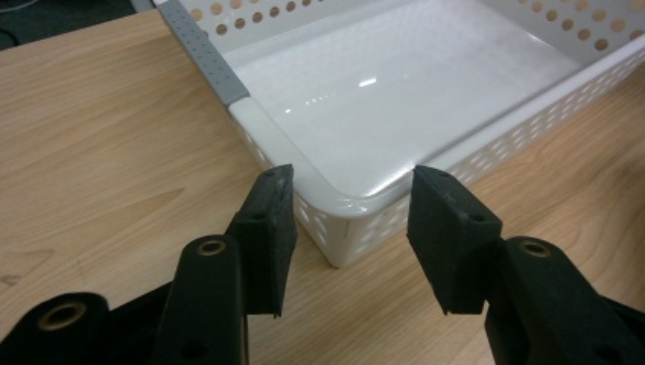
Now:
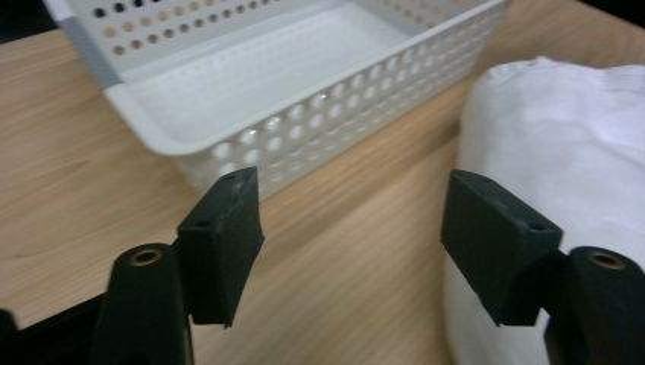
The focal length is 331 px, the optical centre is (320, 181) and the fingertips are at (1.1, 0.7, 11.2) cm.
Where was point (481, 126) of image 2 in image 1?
out of view
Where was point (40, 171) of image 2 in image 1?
[129, 199]
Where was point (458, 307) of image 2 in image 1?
out of view
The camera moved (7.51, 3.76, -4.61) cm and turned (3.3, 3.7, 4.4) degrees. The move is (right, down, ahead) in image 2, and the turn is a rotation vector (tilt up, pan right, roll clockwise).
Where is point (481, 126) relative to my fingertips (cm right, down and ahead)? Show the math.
In image 1: out of view, so can't triangulate
Depth by eye: about 19.9 cm
Right of the camera = (x - centre x) * depth / focal length = (481 - 320) * 19.9 / 331 = 9.7 cm
Down from the camera = (y - centre y) * depth / focal length = (126 - 181) * 19.9 / 331 = -3.3 cm
Offset = (right, down, depth) - fingertips = (9.7, -3.3, 19.9) - (1.1, 0.7, 11.2) = (8.6, -4.0, 8.7) cm
If I closed now, would that point be between the fingertips? no
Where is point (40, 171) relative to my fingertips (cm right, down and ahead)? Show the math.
In image 1: (129, 199)
Lens distortion: small
Without the rotation = (129, 199) rotated by (-3.3, -3.7, -4.4) degrees = (101, 236)
Disparity in y = 236 - 171 = 65 px
Pixels from centre = 236 - 181 = 55 px
Depth = (focal length * move down - pixels from centre * move ahead) / disparity = (331 * 3.76 - 55 * (-4.61)) / 65 = (1244.56 - (-253.55)) / 65 = 1498.11 / 65 = 23.0 cm
Right of the camera: about -19.8 cm
Down from the camera: about -0.8 cm
Offset = (right, down, depth) - fingertips = (-19.8, -0.8, 23.0) - (1.1, 0.7, 11.2) = (-20.9, -1.5, 11.8) cm
If I closed now, would that point be between the fingertips? no
